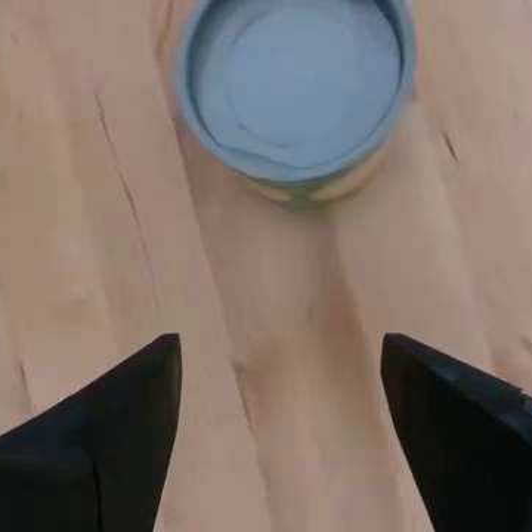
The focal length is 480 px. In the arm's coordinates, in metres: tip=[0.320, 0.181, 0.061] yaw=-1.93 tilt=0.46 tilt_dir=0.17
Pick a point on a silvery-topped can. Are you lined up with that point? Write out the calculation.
Silvery-topped can: pixel (294, 76)
Where the gripper would land: (318, 325)
Gap right in the picture ≈ -0.001 m
Gap up in the picture ≈ 0.071 m
Picture right, in the arm's axes = (cos(yaw), sin(yaw)) = (cos(-1.93), sin(-1.93)) = (-0.352, -0.936)
Picture up, in the arm's axes = (-sin(yaw), cos(yaw)) = (0.936, -0.352)
Move = gap right × picture right + gap up × picture up = -0.001 × (-0.352, -0.936) + 0.071 × (0.936, -0.352) = (0.067, -0.024) m
Goal = tip + move = (0.320, 0.181) + (0.067, -0.024) = (0.387, 0.157) m
Distance to move = √(0.067² + (-0.024)²) = 0.071 m
Lined up (within 0.02 m)? 0.071 ≥ 0.02, so no
